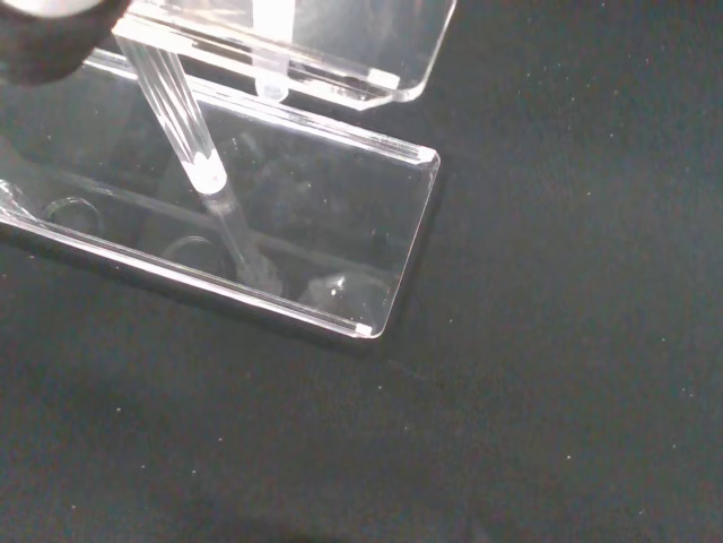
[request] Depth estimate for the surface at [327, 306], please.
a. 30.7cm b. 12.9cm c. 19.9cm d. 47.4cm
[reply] a
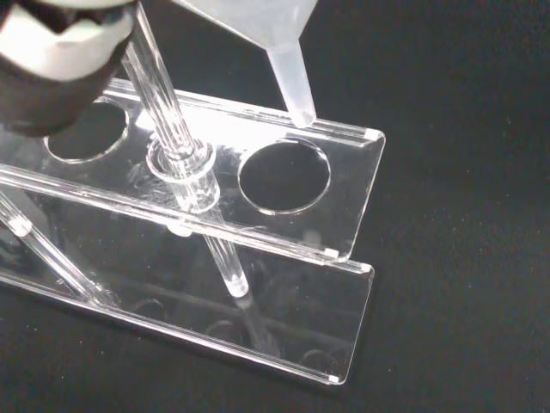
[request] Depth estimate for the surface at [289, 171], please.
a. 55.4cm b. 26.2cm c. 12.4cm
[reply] b
